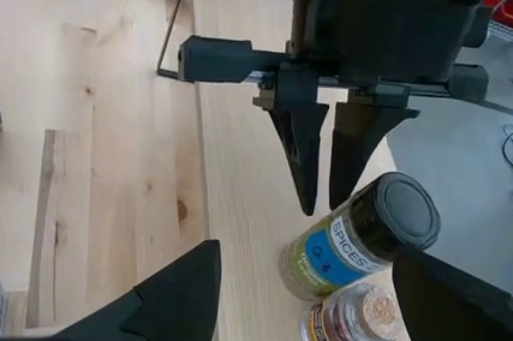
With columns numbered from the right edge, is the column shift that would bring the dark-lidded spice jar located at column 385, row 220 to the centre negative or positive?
positive
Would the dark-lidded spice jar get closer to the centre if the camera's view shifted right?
yes
